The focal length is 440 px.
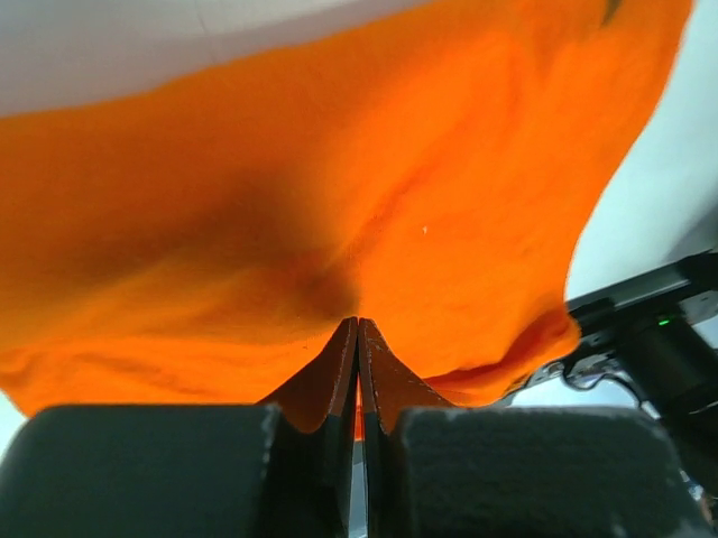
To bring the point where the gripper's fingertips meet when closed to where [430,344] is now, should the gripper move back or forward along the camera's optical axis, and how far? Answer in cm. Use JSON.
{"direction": "forward", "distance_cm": 6.0}

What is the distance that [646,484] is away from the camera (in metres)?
0.030

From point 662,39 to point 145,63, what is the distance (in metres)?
0.155

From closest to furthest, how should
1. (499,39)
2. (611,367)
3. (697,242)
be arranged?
(499,39)
(697,242)
(611,367)

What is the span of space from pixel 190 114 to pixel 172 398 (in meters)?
0.120

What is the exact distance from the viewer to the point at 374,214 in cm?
14.5

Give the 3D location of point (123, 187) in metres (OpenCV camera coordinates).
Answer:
(-0.061, -0.025, 0.116)

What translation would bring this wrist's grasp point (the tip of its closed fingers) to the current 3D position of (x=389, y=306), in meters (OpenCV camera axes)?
(0.016, -0.007, 0.029)

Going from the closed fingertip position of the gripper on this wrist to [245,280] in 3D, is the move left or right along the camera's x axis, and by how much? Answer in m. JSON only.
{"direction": "left", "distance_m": 0.035}

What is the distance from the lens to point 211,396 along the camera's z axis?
189 millimetres

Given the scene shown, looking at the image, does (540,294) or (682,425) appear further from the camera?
(682,425)

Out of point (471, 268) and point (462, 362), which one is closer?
point (471, 268)

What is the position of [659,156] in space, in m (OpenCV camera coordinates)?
(0.140, -0.058, 0.199)

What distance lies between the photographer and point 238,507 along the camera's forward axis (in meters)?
0.030

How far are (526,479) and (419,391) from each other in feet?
0.181

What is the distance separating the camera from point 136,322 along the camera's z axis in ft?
0.483

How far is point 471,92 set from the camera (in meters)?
0.127

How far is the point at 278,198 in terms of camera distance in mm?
131

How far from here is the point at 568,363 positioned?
0.353 m

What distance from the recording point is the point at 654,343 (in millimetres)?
335

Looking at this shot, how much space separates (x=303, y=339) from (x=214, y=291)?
41 mm

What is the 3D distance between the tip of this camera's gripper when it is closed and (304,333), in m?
0.027

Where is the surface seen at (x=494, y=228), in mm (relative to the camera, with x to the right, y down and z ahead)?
(55, -21, 173)

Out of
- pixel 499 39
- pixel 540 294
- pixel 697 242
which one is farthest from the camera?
pixel 697 242

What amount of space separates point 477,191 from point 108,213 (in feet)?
0.385

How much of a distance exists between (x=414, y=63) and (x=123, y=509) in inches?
4.60
